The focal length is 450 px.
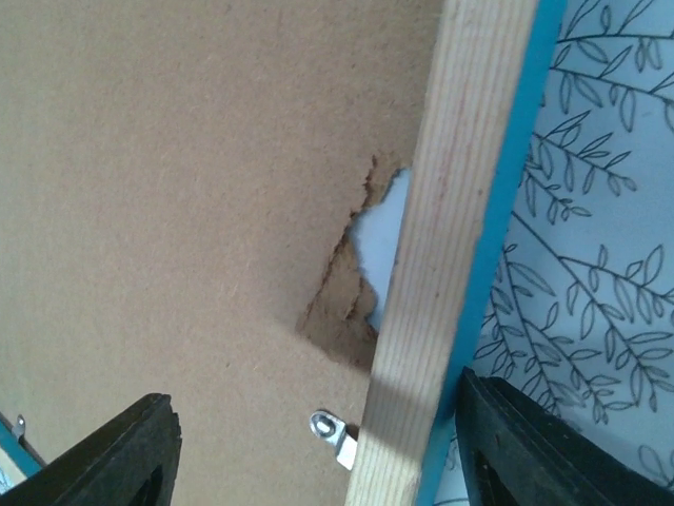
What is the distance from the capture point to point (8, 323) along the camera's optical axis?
0.219 meters

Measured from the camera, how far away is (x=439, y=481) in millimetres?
105

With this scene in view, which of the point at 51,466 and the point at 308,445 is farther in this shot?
the point at 308,445

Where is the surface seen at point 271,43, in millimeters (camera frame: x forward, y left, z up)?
(111, 16, 51)

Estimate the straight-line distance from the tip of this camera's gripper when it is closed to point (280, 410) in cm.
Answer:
3.4

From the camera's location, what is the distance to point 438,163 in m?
0.081

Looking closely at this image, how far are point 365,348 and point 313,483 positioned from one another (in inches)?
1.78

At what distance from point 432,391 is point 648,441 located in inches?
1.53

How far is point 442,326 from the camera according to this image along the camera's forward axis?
8.5 cm

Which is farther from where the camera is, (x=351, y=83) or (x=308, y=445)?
(x=308, y=445)

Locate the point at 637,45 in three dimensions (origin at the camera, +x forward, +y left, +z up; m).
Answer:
(0.077, -0.049, 0.034)

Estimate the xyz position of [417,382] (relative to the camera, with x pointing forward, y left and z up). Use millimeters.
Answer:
(90, -16, -25)

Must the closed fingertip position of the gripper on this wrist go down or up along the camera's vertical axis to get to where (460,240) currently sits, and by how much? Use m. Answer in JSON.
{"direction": "up", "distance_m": 0.037}

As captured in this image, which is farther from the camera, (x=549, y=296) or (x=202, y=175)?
(x=202, y=175)

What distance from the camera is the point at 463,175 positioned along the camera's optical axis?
7.9cm

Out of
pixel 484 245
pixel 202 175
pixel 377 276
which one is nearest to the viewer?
pixel 484 245

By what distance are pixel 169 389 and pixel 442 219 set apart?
0.384ft

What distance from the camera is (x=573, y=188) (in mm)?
85

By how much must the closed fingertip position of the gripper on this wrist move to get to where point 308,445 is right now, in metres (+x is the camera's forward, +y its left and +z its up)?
(0.027, 0.003, -0.017)

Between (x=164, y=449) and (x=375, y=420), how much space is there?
4.3 centimetres

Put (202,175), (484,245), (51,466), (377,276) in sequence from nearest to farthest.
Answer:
(51,466) < (484,245) < (377,276) < (202,175)

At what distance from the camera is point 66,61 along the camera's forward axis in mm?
157

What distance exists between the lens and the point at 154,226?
0.144 metres

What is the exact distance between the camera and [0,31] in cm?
17.9

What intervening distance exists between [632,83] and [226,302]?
0.348 feet

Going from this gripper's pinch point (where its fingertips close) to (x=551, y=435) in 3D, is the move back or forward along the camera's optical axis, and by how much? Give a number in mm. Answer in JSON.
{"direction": "back", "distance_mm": 28}

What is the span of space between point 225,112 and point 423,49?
5.6cm
